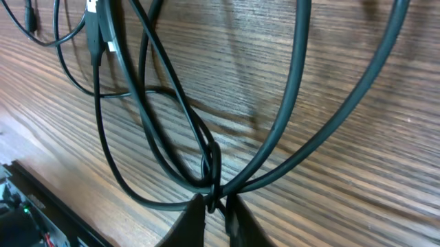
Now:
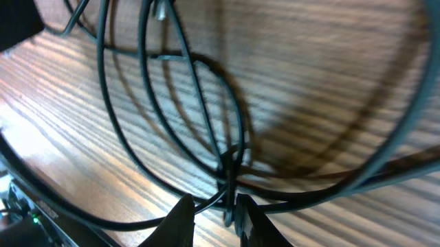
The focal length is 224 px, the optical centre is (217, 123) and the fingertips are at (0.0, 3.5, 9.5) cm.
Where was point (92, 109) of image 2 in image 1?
[72, 115]
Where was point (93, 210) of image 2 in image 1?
[78, 204]
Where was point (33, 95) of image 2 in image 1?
[28, 104]
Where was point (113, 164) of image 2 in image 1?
[92, 160]
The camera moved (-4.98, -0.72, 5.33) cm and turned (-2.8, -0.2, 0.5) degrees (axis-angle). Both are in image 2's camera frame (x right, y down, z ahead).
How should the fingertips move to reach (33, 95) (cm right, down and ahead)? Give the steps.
Same point in image 1: (28, 104)
Lens distortion: small
With the camera's turn undone = (28, 104) rotated by (2.8, 0.2, -0.5) degrees = (28, 95)
Disparity in x = 28 - 33 = -5 px, too small to triangulate
Estimated depth ≈ 23.0 cm
Right of the camera ≈ -19.2 cm
Down from the camera ≈ -2.9 cm
From the fingertips = (right, down, depth) - fingertips = (-19.2, -2.9, 23.0) - (0.0, 3.5, 9.5) = (-19.2, -6.4, 13.5) cm
Between the fingers? no
